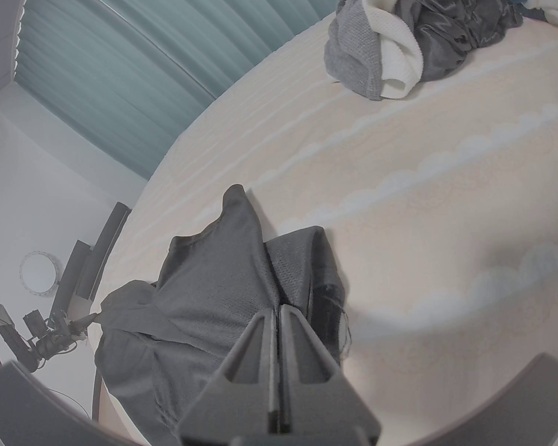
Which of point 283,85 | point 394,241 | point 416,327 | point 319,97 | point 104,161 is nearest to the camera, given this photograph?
point 416,327

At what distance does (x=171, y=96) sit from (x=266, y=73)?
1.316 meters

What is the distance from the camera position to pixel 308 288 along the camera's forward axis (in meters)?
0.101

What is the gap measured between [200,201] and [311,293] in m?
0.258

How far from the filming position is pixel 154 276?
287 millimetres

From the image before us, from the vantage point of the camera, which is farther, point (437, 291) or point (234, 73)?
point (234, 73)

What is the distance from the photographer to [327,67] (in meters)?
0.208

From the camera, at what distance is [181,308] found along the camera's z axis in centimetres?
16.7

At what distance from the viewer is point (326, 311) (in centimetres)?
9.5

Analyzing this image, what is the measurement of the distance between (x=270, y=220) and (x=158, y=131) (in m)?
2.092

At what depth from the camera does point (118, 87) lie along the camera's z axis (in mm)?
1133

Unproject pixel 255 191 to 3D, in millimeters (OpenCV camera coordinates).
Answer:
(-26, -35, 207)

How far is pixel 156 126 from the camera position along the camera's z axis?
1547 millimetres

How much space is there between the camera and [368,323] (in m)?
0.088

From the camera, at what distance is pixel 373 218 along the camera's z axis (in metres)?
0.113

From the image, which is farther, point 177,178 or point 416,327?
point 177,178

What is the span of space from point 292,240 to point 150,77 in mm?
1886

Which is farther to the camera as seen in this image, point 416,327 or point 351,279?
point 351,279

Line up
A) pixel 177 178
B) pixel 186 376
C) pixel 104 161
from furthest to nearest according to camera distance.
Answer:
pixel 104 161 → pixel 177 178 → pixel 186 376

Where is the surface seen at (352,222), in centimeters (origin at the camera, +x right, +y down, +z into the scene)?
(4.8, 0.0, 12.1)

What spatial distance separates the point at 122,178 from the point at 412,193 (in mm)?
2822

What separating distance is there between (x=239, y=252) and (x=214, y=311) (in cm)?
5.1

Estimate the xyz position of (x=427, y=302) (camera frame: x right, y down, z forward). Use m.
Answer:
(0.071, 0.039, 0.075)
